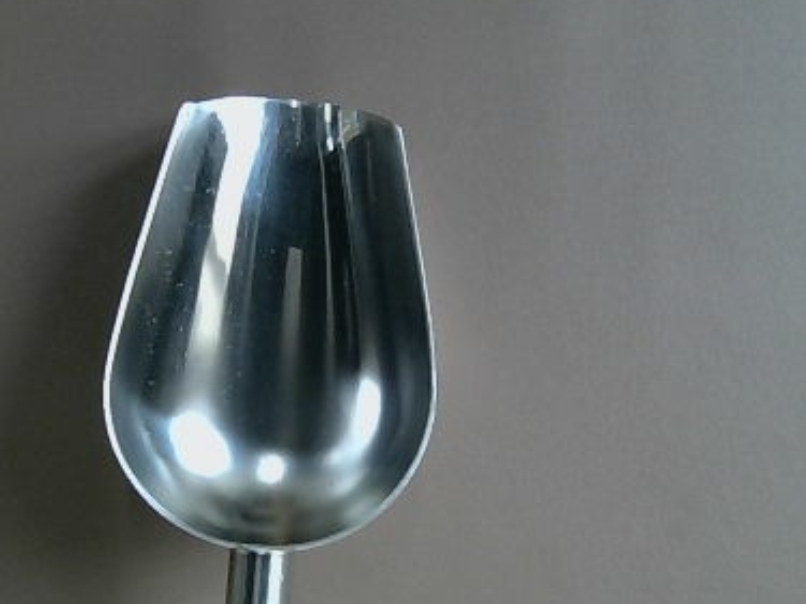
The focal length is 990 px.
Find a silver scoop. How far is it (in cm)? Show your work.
Pixel: (263, 394)
Edge pixels: (115, 453), (374, 517)
Size in pixels = √((374 − 115)² + (517 − 453)²) = 267 px
Physical size ≈ 7.5 cm
Distance from the camera = focal length × physical size ÷ size in pixels = 990 × 7.5 ÷ 267 = 27.8 cm
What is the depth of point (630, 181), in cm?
33.0
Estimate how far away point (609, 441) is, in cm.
33.4
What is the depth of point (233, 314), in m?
0.292
